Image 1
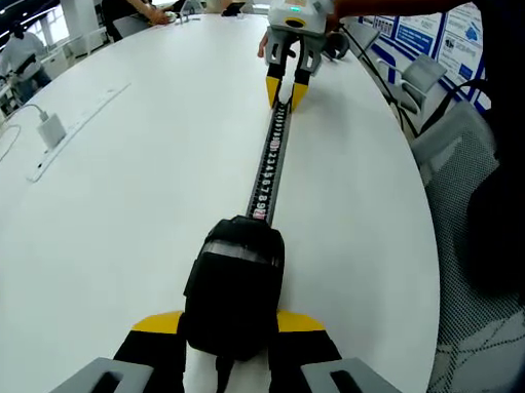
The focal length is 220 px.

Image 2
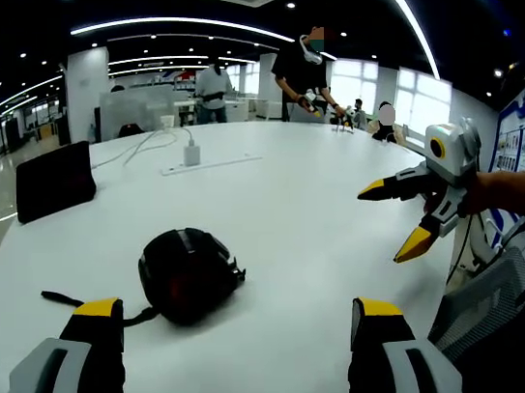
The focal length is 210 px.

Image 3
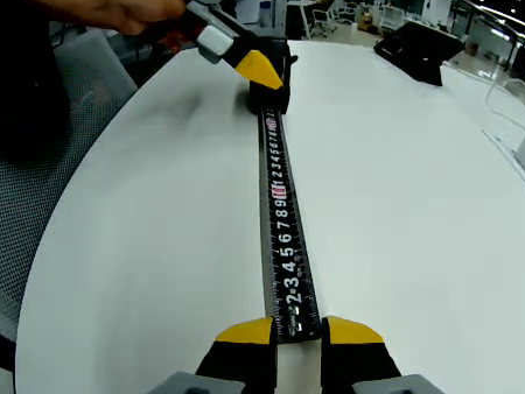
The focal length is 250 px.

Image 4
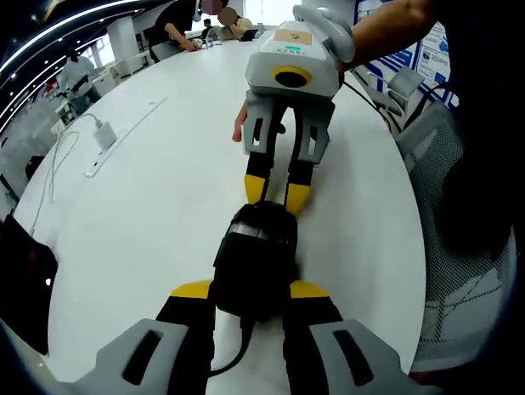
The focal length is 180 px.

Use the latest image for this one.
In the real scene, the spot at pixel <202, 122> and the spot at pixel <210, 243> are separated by ten inches, point to point.
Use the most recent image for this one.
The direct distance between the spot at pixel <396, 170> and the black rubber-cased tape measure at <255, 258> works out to twelve inches.
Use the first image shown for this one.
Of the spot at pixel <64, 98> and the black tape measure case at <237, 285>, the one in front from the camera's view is the black tape measure case at <237, 285>.
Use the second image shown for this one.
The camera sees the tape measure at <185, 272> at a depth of six inches.
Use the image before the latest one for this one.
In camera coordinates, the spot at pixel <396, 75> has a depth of sixteen inches.
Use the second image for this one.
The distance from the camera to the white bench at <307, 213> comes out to fifteen inches.
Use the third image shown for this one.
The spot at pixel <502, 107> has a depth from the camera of fifteen inches.
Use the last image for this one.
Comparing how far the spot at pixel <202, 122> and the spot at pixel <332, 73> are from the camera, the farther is the spot at pixel <202, 122>.
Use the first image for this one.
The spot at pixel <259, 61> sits nineteen inches from the camera.
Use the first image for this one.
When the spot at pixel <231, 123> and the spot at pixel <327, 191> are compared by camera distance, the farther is the spot at pixel <231, 123>.
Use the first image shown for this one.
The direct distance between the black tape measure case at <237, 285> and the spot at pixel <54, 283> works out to nine inches.
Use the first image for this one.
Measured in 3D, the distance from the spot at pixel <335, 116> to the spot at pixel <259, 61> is eleven inches.
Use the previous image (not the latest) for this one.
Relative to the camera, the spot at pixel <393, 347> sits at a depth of four inches.
